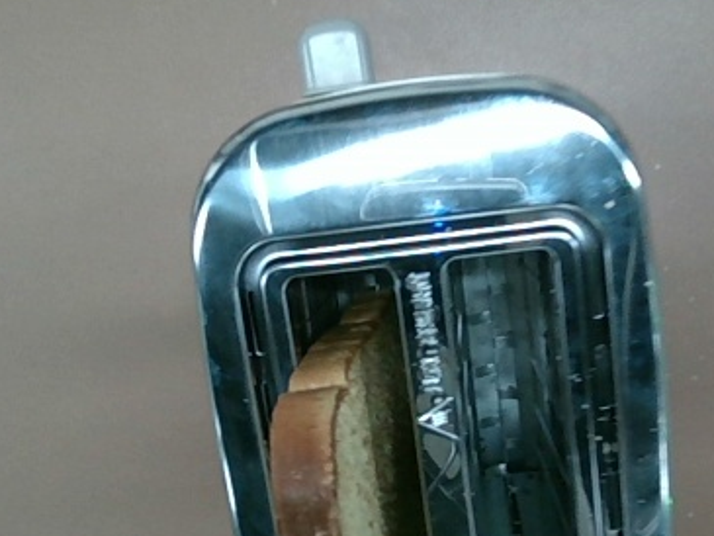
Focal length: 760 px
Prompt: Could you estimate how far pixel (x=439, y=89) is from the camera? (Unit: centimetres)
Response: Roughly 23.8 centimetres.

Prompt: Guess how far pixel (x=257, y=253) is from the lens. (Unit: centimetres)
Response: Roughly 24.8 centimetres.

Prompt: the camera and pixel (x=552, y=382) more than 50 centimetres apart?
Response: No.

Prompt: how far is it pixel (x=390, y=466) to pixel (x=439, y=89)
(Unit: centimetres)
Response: Roughly 12.8 centimetres.

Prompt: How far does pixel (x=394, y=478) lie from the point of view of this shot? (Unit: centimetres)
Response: Roughly 26.5 centimetres.

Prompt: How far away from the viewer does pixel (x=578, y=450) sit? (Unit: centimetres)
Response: Roughly 24.8 centimetres.

